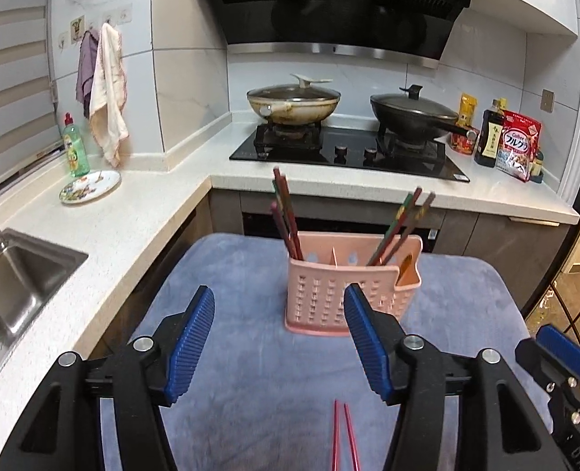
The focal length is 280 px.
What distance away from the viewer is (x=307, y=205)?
74.8 cm

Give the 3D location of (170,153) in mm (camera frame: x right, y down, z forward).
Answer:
(-347, -235, 730)

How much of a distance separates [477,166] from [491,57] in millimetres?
583

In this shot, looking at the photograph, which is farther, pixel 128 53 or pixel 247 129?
pixel 247 129

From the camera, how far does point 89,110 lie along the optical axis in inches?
22.36

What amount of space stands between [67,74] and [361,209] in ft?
3.400

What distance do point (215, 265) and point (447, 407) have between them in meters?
0.473

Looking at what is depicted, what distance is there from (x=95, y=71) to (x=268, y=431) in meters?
0.896

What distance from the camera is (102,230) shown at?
49.9cm

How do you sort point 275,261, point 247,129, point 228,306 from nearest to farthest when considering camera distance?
1. point 228,306
2. point 275,261
3. point 247,129

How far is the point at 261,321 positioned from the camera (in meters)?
0.424

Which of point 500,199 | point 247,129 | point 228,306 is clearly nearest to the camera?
point 228,306

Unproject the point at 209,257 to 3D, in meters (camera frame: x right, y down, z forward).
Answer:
(-0.161, 0.045, 0.540)

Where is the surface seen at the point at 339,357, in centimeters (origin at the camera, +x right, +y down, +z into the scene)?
(7.2, 17.8, 37.4)

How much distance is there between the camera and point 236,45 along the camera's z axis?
3.083 ft

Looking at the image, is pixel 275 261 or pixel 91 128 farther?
pixel 91 128

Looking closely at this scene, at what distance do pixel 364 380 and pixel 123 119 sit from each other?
0.861m

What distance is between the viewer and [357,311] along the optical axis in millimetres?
99

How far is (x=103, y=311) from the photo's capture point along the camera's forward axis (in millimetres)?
350

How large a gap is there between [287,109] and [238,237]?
424 mm

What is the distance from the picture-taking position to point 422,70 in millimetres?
948

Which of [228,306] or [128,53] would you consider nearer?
[228,306]

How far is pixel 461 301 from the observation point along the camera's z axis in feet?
1.477
